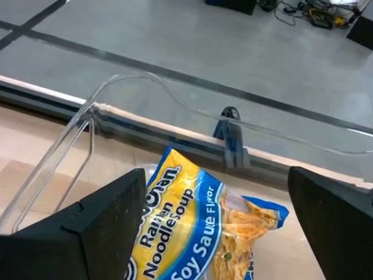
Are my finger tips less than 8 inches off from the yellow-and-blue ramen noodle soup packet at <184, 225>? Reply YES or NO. YES
